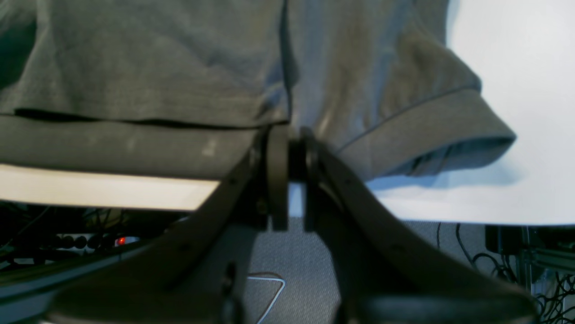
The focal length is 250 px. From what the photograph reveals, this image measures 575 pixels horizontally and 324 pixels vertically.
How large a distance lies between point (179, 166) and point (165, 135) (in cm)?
1.7

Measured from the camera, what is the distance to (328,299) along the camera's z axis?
0.989 m

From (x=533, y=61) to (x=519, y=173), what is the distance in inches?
2.87

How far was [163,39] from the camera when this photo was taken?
129mm

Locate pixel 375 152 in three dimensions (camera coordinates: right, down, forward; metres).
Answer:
(0.040, -0.004, 0.116)

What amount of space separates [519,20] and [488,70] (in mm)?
44

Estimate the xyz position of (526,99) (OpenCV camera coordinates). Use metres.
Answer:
(0.143, -0.038, 0.146)

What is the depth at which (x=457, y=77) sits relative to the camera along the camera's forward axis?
0.115 metres

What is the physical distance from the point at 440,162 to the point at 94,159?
0.171m

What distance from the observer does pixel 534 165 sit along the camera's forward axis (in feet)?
0.460

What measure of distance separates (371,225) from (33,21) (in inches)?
7.51

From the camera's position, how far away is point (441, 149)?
0.118m

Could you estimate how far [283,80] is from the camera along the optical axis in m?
0.124

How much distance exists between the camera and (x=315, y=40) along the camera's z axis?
0.416 ft

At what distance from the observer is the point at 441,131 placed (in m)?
0.110

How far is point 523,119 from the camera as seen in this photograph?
14.4 cm

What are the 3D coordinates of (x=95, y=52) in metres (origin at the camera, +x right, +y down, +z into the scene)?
(-0.100, -0.056, 0.125)

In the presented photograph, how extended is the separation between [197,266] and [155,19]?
13.4 centimetres
